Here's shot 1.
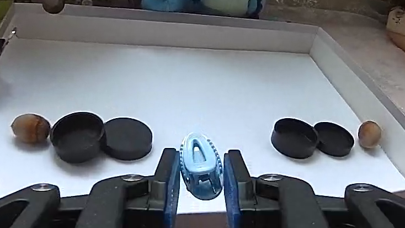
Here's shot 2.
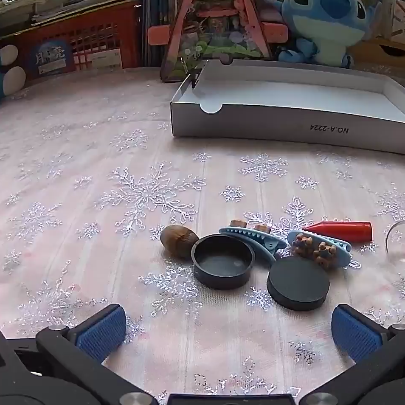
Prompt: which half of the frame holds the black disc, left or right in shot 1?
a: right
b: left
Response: b

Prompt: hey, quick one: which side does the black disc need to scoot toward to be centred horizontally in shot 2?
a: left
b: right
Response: a

